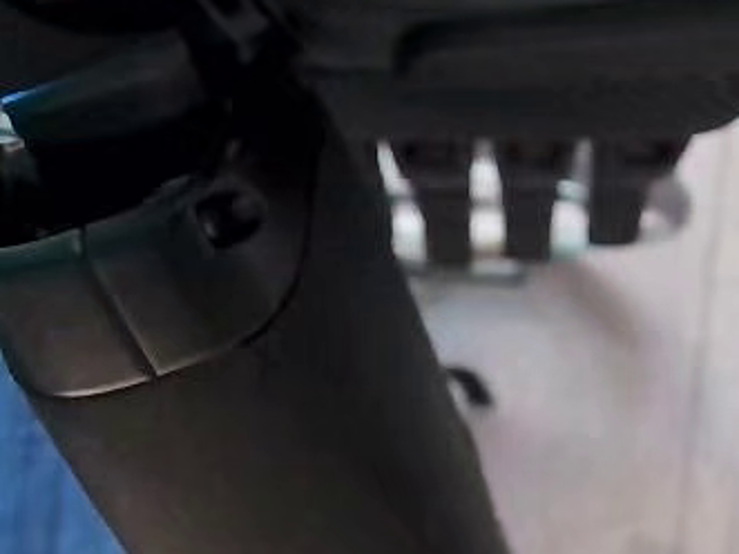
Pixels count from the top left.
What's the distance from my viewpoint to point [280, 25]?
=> Approx. 6.4 centimetres.
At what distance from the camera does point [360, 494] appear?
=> Approx. 7.3 centimetres.
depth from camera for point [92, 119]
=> Approx. 6.2 centimetres.
